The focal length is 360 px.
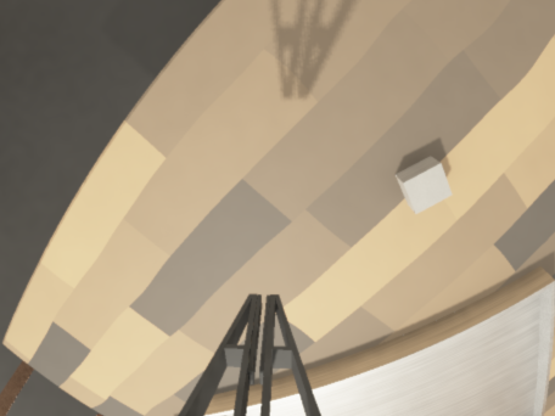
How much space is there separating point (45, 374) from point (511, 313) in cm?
43.3

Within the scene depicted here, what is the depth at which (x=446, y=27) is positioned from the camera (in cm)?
16.9

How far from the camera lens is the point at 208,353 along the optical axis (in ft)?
0.859

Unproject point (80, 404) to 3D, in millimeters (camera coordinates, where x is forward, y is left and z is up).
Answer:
(1777, 1203, -1215)

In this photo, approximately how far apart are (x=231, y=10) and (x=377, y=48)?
0.081 metres

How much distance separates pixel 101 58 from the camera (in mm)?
1042

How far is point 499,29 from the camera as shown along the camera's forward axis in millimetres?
168

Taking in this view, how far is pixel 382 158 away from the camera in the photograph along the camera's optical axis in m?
0.201

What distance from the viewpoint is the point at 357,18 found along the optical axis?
0.170 metres

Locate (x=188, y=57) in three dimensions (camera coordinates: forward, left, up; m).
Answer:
(0.179, 0.049, 0.080)

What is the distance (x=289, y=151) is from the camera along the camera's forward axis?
7.86 inches

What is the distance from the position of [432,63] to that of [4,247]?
5.924ft

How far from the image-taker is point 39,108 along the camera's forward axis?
1104mm

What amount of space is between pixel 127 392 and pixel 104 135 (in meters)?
1.061
